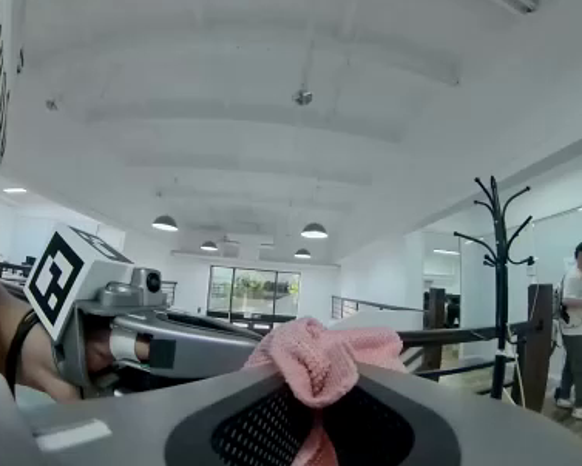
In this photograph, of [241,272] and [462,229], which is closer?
[462,229]

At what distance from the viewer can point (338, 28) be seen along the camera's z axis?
1.849m

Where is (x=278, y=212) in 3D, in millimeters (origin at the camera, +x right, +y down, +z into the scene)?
(-309, -519, 5785)

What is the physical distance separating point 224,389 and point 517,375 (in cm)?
195.3

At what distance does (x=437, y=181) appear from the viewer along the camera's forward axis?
2447 millimetres

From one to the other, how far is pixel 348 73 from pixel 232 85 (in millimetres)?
1447

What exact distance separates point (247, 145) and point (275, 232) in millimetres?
3069

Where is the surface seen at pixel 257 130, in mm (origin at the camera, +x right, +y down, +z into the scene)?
(-551, -1596, 3517)

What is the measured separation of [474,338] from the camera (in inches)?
38.24

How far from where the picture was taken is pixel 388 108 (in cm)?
281.2

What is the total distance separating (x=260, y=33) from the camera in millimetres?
2002

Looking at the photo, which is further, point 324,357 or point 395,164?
point 395,164

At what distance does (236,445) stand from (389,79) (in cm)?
319.9

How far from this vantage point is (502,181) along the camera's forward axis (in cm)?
147.8

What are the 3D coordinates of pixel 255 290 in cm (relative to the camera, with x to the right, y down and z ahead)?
(-105.7, 167.8, 670.6)

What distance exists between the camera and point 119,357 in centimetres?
13.6

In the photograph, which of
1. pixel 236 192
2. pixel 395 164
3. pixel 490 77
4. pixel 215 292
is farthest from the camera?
pixel 215 292

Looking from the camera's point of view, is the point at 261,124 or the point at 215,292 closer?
the point at 261,124

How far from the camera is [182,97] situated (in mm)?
2923

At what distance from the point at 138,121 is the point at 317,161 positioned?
10.061 feet

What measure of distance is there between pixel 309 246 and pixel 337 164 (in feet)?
9.590

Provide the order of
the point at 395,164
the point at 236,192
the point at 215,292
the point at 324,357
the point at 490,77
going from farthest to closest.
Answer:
the point at 215,292 > the point at 236,192 > the point at 395,164 > the point at 490,77 > the point at 324,357

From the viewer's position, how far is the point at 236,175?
4492 millimetres
